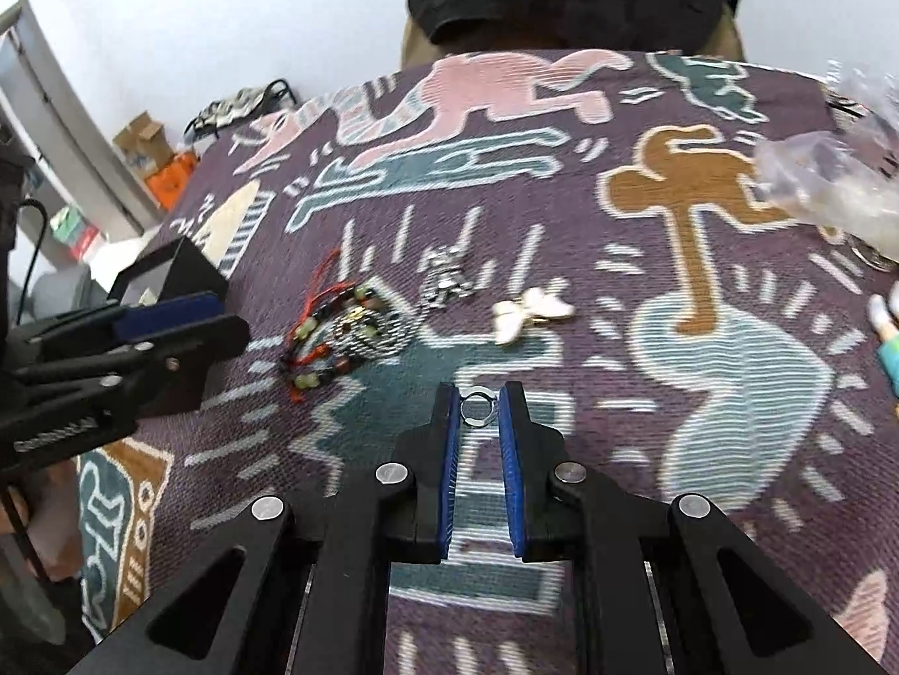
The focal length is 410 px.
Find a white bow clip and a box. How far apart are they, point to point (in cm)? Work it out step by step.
White bow clip: pixel (537, 304), depth ~ 20.7 cm
Box: pixel (142, 141), depth ~ 166.6 cm
Offset in the image plane ~ 220.7 cm
Depth offset = 166.6 - 20.7 = 145.9 cm
Distance = sqrt(offset in the image plane**2 + depth offset**2) = sqrt(220.7**2 + 145.9**2) = 264.6 cm
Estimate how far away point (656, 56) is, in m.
0.329
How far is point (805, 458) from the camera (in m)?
0.126
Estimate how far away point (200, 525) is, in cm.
16.7
